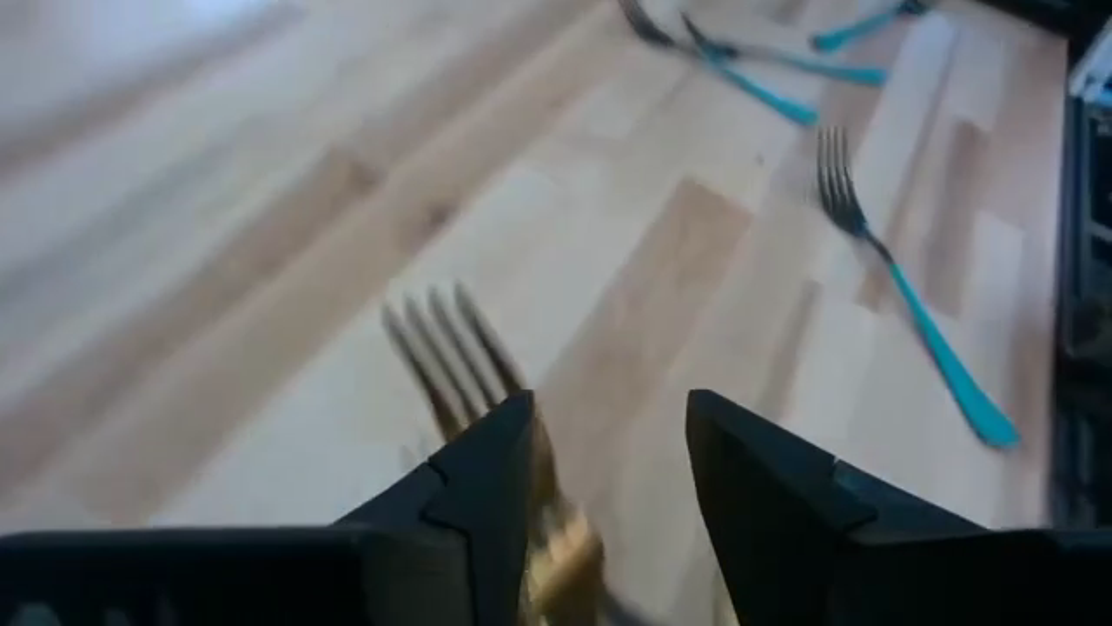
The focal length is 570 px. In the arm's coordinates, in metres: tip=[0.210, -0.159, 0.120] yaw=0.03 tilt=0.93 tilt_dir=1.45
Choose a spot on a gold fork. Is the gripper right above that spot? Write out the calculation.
Gold fork: pixel (468, 386)
Going straight down, the gripper lands at: (520, 546)
Offset right in the image ≈ -0.026 m
Offset up in the image ≈ 0.067 m
Image right, in the arm's axes = (cos(yaw), sin(yaw)) = (cos(0.03), sin(0.03)) = (1.000, 0.030)
Image up, in the arm's axes = (-sin(yaw), cos(yaw)) = (-0.030, 1.000)
Move = offset right · image right + offset up · image up = -0.026 · (1.000, 0.030) + 0.067 · (-0.030, 1.000) = (-0.028, 0.066) m
Target = tip + move = (0.210, -0.159) + (-0.028, 0.066) = (0.182, -0.093) m
Distance to move = √((-0.028)² + 0.066²) = 0.072 m
Lined up (within 0.02 m)? 0.072 ≥ 0.02, so no
